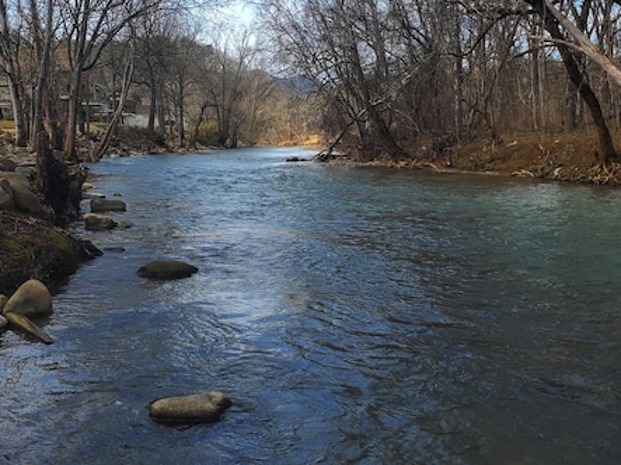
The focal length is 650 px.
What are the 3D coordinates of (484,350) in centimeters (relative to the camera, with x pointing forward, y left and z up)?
(595, -160, -109)

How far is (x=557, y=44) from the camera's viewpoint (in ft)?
60.0

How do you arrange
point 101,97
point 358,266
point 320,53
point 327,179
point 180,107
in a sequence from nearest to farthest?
point 358,266, point 327,179, point 320,53, point 180,107, point 101,97

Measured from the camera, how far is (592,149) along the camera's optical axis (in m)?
22.0

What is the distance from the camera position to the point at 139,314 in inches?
288

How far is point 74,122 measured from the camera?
96.8 ft

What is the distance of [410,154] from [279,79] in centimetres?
890

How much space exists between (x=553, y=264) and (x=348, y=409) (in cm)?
562

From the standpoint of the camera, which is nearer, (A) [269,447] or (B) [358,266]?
(A) [269,447]

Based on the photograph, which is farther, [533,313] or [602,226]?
[602,226]

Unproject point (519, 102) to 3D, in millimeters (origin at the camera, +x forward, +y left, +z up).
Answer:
(29586, -9581, 5945)

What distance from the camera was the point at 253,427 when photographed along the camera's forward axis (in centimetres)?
459

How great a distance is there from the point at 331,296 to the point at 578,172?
638 inches

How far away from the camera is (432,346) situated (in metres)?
6.11

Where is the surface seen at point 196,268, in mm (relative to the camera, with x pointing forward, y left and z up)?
(9595, 1675, -528)

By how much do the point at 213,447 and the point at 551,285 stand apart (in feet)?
17.8

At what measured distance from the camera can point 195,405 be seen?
15.6 feet

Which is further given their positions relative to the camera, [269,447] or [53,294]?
[53,294]

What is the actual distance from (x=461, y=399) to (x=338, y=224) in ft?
29.3

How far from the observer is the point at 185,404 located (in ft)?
15.6

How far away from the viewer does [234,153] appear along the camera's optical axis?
56.6 meters

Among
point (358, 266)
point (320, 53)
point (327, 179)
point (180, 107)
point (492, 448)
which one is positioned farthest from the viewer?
point (180, 107)

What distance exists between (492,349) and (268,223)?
28.4 feet
